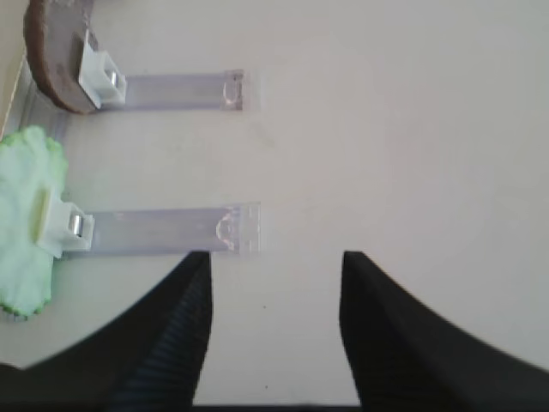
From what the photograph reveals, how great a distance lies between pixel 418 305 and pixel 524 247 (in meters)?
0.269

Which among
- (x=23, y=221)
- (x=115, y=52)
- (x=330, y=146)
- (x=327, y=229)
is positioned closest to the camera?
(x=23, y=221)

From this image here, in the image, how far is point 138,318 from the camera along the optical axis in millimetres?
81

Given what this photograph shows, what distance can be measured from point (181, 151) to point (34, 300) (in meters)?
0.149

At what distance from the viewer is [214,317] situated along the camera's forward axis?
29.5 centimetres

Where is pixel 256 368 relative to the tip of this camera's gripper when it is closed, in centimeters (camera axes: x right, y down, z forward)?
(-1.3, 9.2, 15.9)

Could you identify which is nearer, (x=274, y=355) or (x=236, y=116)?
(x=274, y=355)

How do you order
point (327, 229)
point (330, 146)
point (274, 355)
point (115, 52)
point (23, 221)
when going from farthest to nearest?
point (115, 52)
point (330, 146)
point (327, 229)
point (274, 355)
point (23, 221)

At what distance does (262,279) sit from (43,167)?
16.7cm

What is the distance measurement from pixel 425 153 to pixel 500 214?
0.072 meters

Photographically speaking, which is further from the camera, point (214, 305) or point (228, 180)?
point (228, 180)

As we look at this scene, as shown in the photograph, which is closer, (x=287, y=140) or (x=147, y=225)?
(x=147, y=225)

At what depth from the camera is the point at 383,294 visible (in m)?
0.092

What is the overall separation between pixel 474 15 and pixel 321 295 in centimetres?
30.0

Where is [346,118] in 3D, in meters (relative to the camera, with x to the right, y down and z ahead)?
(0.059, -0.063, 0.356)

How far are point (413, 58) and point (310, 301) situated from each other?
9.27 inches

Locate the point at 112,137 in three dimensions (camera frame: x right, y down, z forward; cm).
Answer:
(-13.7, -4.6, 35.2)

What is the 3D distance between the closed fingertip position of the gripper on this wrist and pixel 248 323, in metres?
0.184

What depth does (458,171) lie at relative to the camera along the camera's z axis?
335 millimetres

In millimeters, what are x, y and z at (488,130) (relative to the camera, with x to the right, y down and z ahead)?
(175, -51, 348)

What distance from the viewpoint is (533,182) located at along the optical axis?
33.0cm

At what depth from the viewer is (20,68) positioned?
0.377 meters

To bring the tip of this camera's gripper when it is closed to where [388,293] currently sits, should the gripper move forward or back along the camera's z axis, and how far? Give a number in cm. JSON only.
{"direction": "back", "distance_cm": 3.0}

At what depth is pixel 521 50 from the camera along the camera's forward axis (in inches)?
14.94

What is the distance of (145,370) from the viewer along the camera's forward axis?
0.064 metres

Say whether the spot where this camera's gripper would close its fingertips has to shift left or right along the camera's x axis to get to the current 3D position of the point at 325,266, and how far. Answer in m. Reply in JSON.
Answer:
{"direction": "right", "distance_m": 0.036}

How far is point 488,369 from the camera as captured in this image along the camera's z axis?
0.208ft
